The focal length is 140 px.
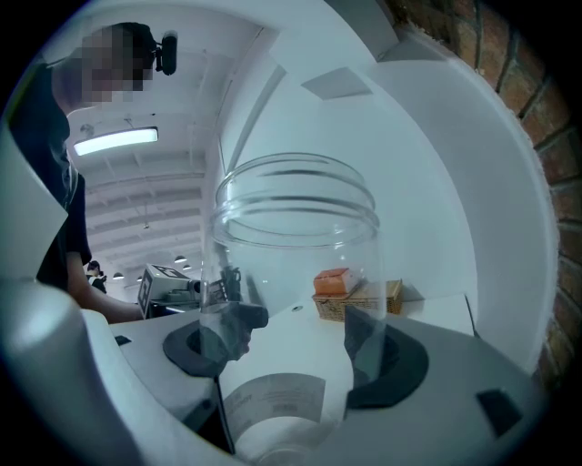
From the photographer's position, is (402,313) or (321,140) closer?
(402,313)

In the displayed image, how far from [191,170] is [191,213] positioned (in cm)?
220.4

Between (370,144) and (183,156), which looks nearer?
(370,144)

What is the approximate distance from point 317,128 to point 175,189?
4.04 metres

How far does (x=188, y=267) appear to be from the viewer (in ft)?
16.84

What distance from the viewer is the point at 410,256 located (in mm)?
353

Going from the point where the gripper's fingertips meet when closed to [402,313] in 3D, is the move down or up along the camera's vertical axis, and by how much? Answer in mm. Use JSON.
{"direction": "down", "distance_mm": 194}

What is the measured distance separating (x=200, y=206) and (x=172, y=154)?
7.550 ft

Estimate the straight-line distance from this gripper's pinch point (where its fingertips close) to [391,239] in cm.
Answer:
44.9

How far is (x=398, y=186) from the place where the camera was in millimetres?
351

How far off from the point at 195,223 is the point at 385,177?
5653mm

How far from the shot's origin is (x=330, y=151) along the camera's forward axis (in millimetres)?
509

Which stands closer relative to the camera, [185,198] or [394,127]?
[394,127]

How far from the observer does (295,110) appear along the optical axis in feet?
1.94

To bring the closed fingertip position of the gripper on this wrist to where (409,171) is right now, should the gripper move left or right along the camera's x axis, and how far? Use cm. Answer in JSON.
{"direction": "right", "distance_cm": 36.1}

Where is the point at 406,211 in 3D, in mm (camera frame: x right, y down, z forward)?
(354, -71, 348)

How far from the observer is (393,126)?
308 mm

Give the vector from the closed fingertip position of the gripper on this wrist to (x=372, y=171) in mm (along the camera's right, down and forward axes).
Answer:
(285, -269, 300)

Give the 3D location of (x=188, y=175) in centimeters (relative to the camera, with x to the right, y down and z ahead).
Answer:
(-220.8, -127.9, 242.2)

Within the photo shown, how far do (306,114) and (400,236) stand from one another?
678 millimetres

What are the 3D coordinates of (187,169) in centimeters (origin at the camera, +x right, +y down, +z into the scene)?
(-211.3, -132.6, 226.5)

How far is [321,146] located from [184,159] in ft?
9.71

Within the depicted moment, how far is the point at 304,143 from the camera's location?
603mm

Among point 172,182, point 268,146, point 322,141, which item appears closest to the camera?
point 322,141

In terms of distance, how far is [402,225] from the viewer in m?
0.36

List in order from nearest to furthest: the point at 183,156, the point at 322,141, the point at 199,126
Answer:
the point at 322,141 < the point at 199,126 < the point at 183,156

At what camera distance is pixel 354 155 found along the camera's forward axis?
440 millimetres
